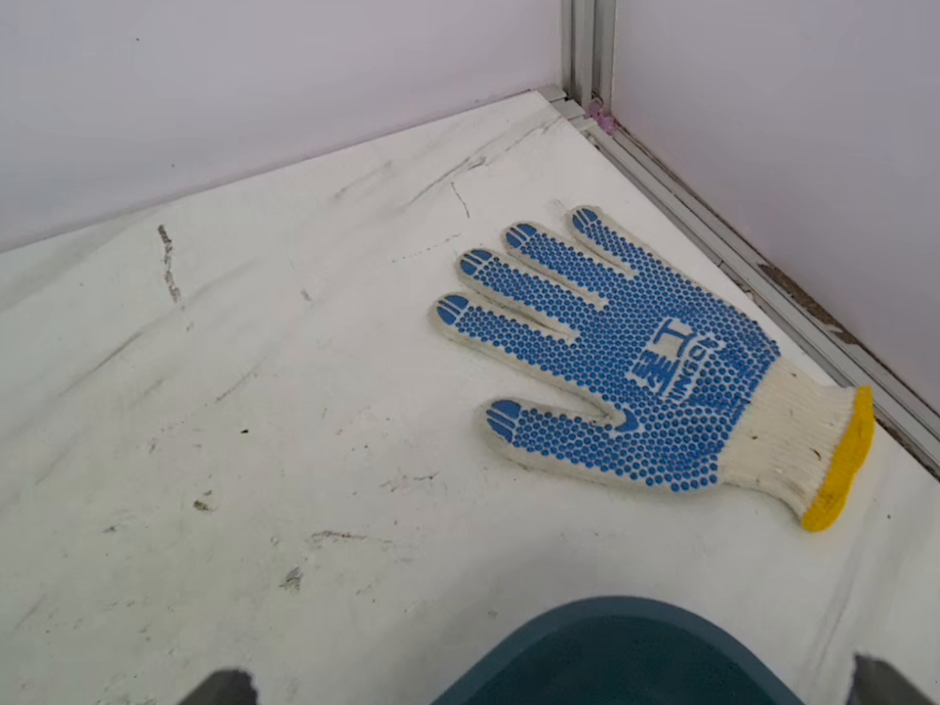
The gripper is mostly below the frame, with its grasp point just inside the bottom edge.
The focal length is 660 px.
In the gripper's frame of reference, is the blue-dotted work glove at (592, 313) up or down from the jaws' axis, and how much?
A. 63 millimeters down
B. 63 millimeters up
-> A
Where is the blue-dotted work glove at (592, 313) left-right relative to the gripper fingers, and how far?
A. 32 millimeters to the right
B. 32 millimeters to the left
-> A
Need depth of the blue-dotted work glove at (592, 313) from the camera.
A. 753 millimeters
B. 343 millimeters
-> B
